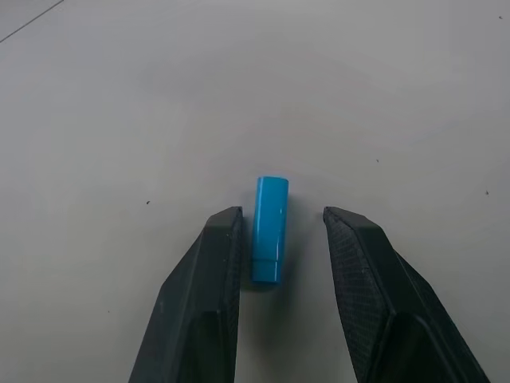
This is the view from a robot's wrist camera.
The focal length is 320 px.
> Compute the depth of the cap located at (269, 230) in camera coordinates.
91 mm.
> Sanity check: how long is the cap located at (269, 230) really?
31 mm.
